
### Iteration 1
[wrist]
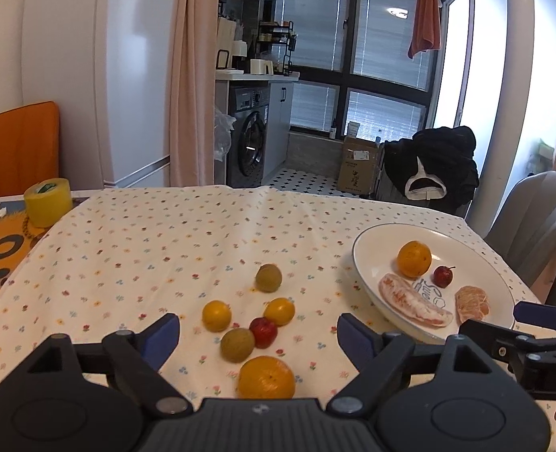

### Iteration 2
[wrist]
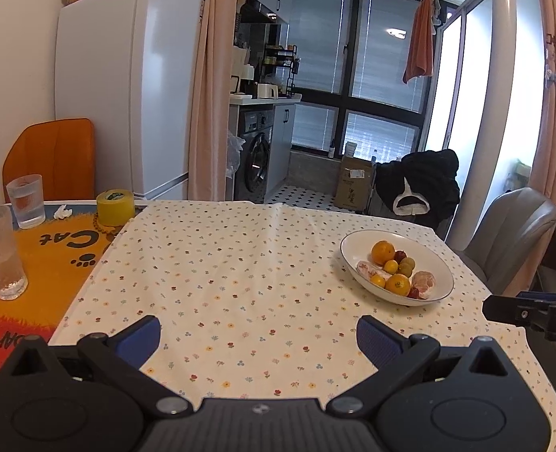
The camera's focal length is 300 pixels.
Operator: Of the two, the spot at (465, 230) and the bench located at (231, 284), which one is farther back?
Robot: The spot at (465, 230).
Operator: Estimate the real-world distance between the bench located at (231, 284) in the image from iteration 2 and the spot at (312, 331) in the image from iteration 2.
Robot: Approximately 13.6 centimetres.
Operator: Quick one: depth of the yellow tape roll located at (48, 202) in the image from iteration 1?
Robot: Approximately 33.4 centimetres.
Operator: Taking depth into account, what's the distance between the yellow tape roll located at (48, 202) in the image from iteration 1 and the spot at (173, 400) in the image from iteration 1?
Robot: Approximately 41.7 centimetres.
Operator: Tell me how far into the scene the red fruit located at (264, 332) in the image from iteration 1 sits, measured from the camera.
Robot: Approximately 22.3 centimetres.
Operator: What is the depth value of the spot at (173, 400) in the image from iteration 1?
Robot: Approximately 5.8 centimetres.
